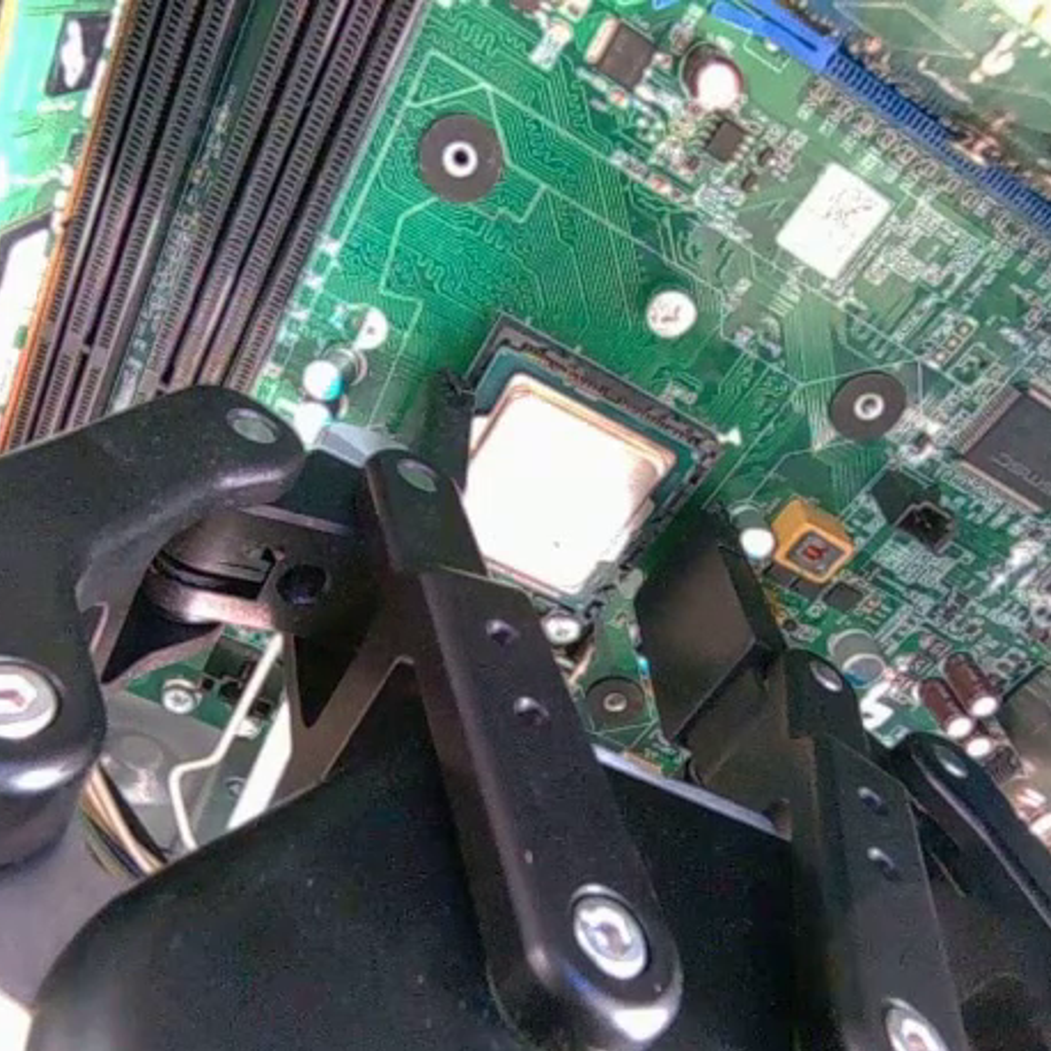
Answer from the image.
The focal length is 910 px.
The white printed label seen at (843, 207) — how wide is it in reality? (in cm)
1.1 centimetres
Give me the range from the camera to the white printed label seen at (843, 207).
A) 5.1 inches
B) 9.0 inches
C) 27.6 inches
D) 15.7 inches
A
